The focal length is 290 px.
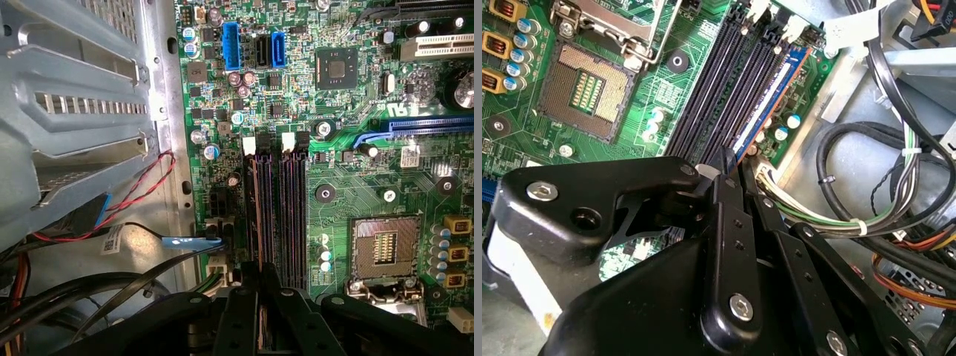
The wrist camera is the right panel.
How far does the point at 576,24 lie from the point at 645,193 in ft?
0.344

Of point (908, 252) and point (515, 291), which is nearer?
point (515, 291)

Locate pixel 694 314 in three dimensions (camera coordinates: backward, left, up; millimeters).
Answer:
(-63, 5, -30)

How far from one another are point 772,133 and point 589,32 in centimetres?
11.2

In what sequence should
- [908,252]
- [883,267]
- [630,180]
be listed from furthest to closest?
[883,267]
[908,252]
[630,180]

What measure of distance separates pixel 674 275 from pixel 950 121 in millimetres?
210

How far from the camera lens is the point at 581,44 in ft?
0.494

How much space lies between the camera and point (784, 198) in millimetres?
152

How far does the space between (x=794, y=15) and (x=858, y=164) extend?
11.1 centimetres

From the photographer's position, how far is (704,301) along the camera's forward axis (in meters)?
0.065

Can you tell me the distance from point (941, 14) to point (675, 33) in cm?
13.0

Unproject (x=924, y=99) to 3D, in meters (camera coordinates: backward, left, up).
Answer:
(-0.183, -0.130, 0.050)

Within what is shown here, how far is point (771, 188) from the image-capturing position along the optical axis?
156 mm

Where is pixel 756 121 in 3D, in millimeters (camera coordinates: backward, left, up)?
(-158, -21, 30)

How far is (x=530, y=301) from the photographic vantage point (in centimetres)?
6.3

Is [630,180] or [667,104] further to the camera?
[667,104]

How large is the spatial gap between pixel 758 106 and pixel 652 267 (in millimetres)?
114

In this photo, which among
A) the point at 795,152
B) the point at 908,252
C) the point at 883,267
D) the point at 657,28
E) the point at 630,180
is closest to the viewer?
the point at 630,180

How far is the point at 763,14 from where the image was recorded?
0.140 m

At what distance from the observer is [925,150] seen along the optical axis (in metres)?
0.150

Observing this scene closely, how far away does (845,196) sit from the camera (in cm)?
21.1

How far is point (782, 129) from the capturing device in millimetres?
169

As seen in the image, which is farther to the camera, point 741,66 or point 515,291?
point 741,66
